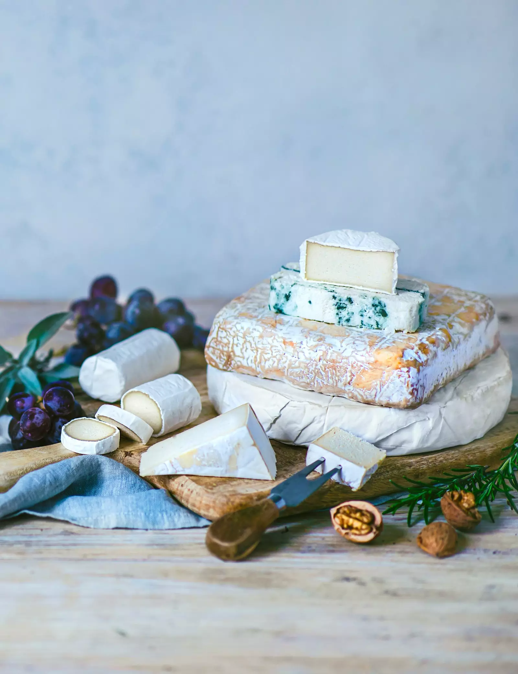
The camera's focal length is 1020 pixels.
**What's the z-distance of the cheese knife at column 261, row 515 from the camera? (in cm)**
about 75.8 cm

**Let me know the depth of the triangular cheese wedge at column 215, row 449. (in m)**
about 0.803 m

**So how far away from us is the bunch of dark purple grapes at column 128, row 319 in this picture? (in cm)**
about 111.2 cm

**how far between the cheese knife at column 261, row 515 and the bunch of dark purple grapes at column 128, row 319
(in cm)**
about 41.1 cm

